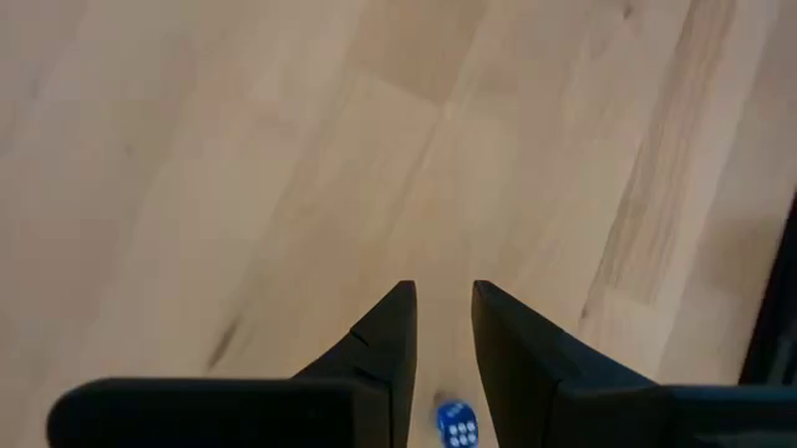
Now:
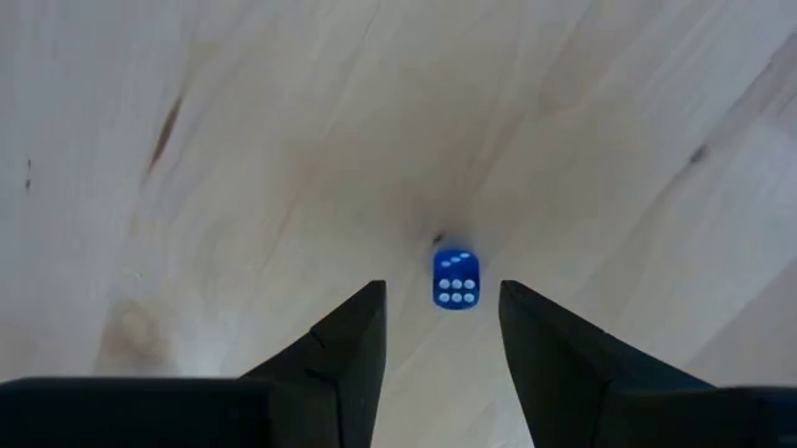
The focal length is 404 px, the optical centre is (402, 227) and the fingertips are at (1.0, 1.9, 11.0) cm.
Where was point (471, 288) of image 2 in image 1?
[472, 429]
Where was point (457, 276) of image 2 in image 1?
[460, 421]
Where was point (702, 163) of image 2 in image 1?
[588, 318]
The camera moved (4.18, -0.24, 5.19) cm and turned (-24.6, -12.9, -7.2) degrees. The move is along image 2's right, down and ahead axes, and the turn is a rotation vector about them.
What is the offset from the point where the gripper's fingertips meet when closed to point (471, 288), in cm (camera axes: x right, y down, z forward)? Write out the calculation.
Same point in image 1: (472, 429)
Lens distortion: small
Corrected for the turn = (472, 429) rotated by (24.6, 12.9, 7.2) degrees = (544, 258)
Parallax in x = 544 - 471 = 73 px
Pixels from centre = 544 - 402 = 142 px
Depth = (focal length * move right - pixels from centre * move ahead) / parallax = (404 * 4.18 - 142 * 5.19) / 73 = (1688.72 - 736.98) / 73 = 951.74 / 73 = 13.0 cm
Right of the camera = (x - centre x) * depth / focal length = (471 - 402) * 13.0 / 404 = 2.2 cm
Down from the camera = (y - centre y) * depth / focal length = (288 - 227) * 13.0 / 404 = 2.0 cm
From the fingertips = (right, down, depth) - fingertips = (2.2, 2.0, 13.0) - (1.0, 1.9, 11.0) = (1.2, 0.1, 2.0) cm
Would the fingertips close on that exact spot? no
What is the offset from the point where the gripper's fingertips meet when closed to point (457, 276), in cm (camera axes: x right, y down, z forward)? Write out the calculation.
Same point in image 1: (460, 421)
Lens distortion: small
Corrected for the turn = (460, 421) rotated by (24.6, 12.9, 7.2) degrees = (534, 250)
Parallax in x = 534 - 457 = 77 px
Pixels from centre = 534 - 402 = 132 px
Depth = (focal length * move right - pixels from centre * move ahead) / parallax = (404 * 4.18 - 132 * 5.19) / 77 = (1688.72 - 685.08) / 77 = 1003.64 / 77 = 13.0 cm
Right of the camera = (x - centre x) * depth / focal length = (457 - 402) * 13.0 / 404 = 1.8 cm
Down from the camera = (y - centre y) * depth / focal length = (276 - 227) * 13.0 / 404 = 1.6 cm
From the fingertips = (right, down, depth) - fingertips = (1.8, 1.6, 13.0) - (1.0, 1.9, 11.0) = (0.8, -0.3, 2.0) cm
Would the fingertips close on that exact spot? no
